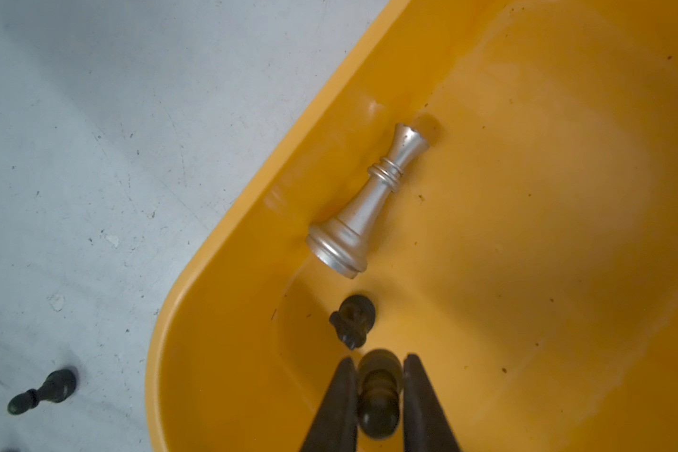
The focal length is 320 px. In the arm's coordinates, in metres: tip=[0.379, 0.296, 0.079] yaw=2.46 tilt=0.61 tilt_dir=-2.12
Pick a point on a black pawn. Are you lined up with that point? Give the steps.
Black pawn: at (378, 401)
Where the gripper would land if lowered straight down: (378, 375)
Error right in the picture ≈ 0.001 m
Error up in the picture ≈ -0.002 m
Picture right, in the arm's axes = (cos(yaw), sin(yaw)) = (cos(2.46), sin(2.46)) = (-0.777, 0.630)
Picture up, in the arm's axes = (-sin(yaw), cos(yaw)) = (-0.630, -0.777)
Move = error right * picture right + error up * picture up = 0.001 * (-0.777, 0.630) + (-0.002) * (-0.630, -0.777) = (0.000, 0.002) m
New position = tip + move = (0.379, 0.296) + (0.000, 0.002) = (0.379, 0.298) m
Length of the move = sqrt(0.000^2 + 0.002^2) = 0.002 m
Lined up (within 0.02 m)? 0.002 < 0.02, so yes
